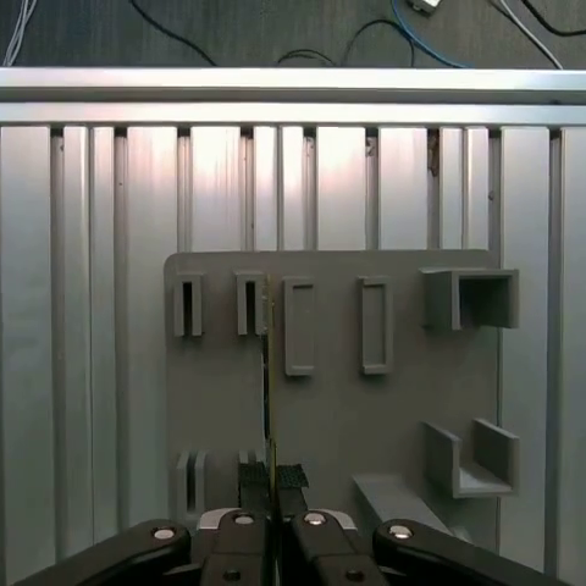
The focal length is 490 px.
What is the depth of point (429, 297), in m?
0.293
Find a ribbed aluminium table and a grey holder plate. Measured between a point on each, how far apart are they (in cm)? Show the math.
Ribbed aluminium table: at (34, 307), depth ~ 30.4 cm
Grey holder plate: at (338, 427), depth ~ 30.1 cm
Offset in the image plane ~ 20.5 cm
Depth offset = 30.4 - 30.1 = 0.3 cm
Distance = sqrt(offset in the image plane**2 + depth offset**2) = sqrt(20.5**2 + 0.3**2) = 20.5 cm
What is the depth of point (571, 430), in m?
0.311
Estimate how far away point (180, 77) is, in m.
0.302
